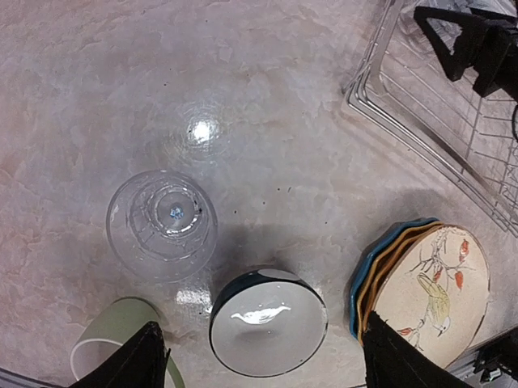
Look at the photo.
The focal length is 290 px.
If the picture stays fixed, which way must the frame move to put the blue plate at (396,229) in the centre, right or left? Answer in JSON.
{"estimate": "right"}
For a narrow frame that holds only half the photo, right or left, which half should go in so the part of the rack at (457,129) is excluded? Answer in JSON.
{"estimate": "left"}
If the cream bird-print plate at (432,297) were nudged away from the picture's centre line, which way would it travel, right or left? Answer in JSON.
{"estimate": "right"}
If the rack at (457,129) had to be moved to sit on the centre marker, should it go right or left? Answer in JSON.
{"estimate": "left"}
